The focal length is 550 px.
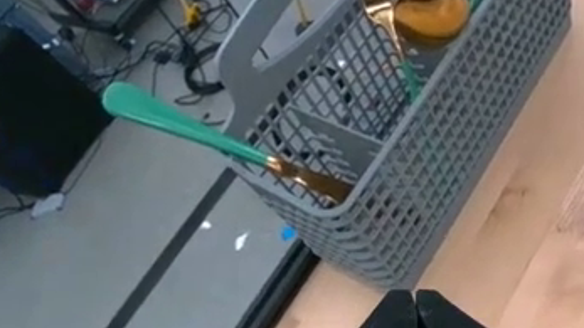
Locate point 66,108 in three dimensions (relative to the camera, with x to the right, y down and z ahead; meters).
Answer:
(-0.870, -0.209, 2.308)

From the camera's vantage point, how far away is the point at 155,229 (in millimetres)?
1921

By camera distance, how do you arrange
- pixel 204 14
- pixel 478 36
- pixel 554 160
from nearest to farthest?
pixel 478 36, pixel 554 160, pixel 204 14

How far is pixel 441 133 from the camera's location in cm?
36.5

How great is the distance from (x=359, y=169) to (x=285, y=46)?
0.333 ft

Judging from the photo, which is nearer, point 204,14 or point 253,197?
point 253,197

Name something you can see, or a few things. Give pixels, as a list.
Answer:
- grey mesh basket [450, 115]

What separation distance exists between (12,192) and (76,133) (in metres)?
0.338

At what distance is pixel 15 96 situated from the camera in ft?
7.129

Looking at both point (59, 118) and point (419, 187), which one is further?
point (59, 118)

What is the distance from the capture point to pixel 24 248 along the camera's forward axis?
221.7cm

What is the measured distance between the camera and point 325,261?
0.459 m

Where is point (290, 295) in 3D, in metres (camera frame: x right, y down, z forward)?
(-0.001, 0.111, 0.458)

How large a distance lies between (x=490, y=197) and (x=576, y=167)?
0.228 feet

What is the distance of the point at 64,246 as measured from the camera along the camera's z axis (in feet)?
6.902

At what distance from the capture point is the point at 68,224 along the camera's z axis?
85.61 inches

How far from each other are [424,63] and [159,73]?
2187mm

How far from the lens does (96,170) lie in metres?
2.294
